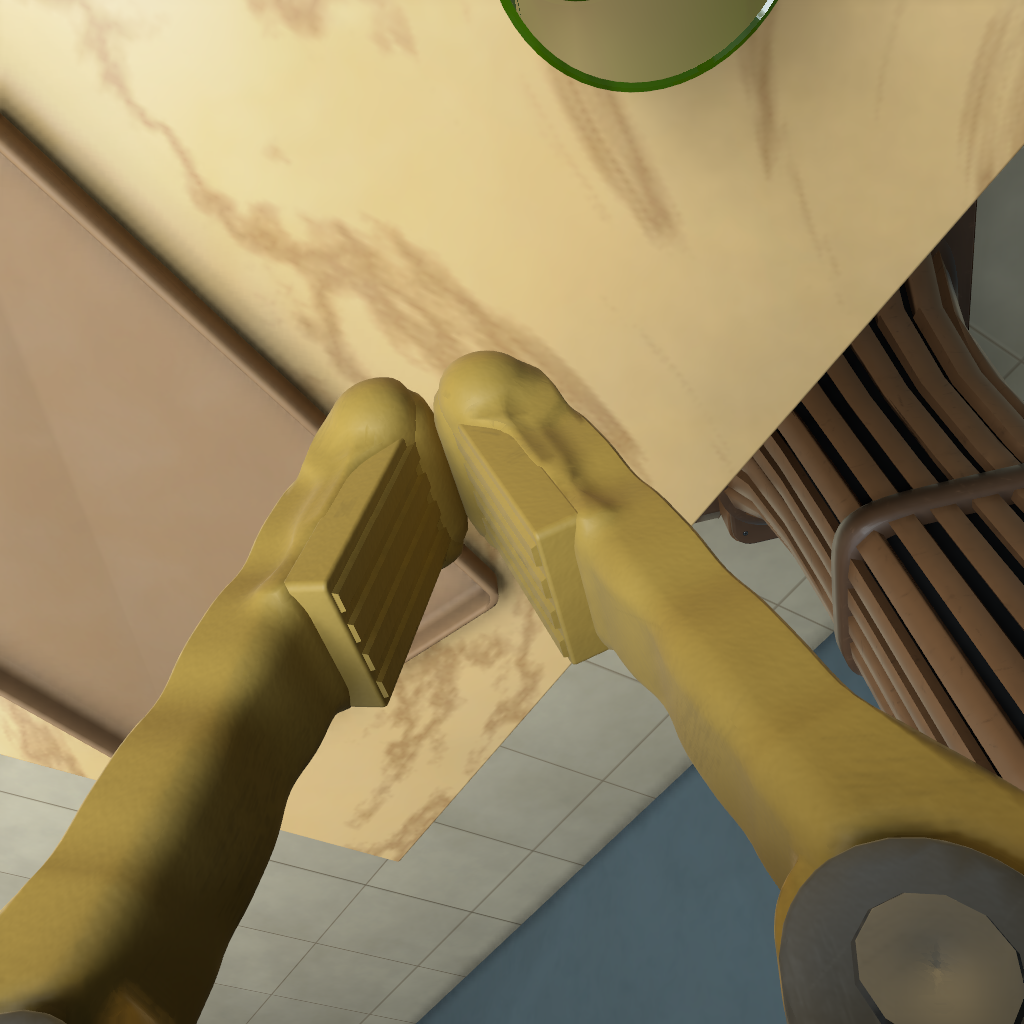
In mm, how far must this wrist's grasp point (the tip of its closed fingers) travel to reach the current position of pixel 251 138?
218

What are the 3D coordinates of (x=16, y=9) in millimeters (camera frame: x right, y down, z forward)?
(-154, -156, 275)

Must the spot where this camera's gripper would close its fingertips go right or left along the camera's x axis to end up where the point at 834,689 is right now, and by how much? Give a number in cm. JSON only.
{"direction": "right", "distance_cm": 3.6}

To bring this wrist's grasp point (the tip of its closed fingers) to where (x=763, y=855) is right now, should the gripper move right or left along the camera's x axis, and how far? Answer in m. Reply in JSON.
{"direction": "right", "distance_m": 0.031}

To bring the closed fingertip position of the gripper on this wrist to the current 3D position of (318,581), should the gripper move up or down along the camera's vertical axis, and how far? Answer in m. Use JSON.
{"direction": "down", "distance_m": 0.018}

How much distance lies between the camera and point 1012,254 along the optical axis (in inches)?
52.30

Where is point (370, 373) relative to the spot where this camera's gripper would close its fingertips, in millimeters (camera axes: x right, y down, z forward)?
(-48, -45, 222)

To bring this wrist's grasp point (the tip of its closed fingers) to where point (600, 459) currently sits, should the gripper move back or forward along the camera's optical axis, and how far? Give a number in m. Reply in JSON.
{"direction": "back", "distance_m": 0.029}

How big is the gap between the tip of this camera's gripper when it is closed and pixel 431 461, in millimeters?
12

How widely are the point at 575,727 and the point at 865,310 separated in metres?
1.631

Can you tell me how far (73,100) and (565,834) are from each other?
206.1 centimetres

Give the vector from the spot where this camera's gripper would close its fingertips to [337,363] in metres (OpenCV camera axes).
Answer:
(-0.060, -0.049, 0.218)

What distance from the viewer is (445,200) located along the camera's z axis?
318 millimetres

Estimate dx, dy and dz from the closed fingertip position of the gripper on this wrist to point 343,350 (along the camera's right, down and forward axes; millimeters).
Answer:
(-57, -53, 215)

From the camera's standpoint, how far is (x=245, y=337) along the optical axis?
0.344m

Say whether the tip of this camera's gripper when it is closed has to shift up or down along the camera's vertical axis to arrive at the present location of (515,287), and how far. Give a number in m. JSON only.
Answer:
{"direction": "up", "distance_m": 0.076}

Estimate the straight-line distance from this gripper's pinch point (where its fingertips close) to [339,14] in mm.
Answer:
213

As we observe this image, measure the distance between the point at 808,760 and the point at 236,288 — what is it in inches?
12.22

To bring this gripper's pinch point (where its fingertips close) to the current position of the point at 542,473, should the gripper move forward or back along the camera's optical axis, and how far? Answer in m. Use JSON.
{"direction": "back", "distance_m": 0.031}

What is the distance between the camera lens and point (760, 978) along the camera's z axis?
5.241 feet
